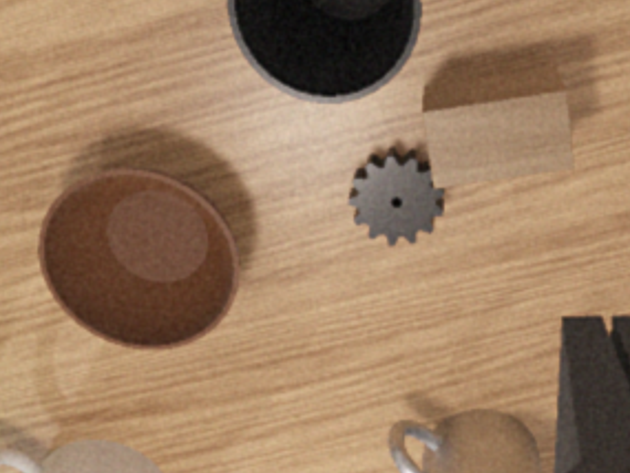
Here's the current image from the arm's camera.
1. Work out how far the block at pixel [498, 127] is from the cup at pixel [323, 5].
11.2 centimetres
2. Quick sanity check: the block at pixel [498, 127] more than 22 centimetres out from the camera?
yes
3. If I'm looking through this camera, how far away is the gear at pixel [396, 197]?
52.1 centimetres
4. How far off is the gear at pixel [396, 197] from the mug at pixel [467, 467]?
16.0 centimetres
5. Work out how far the cup at pixel [323, 5] is from the camera's viewpoint.
48.2 centimetres
6. Estimate the distance that separates the bowl at pixel [140, 257] and point [326, 257].
10.7 centimetres
7. If I drew a straight line from point [474, 421] to point [235, 270], how long would it be?
17.8 centimetres
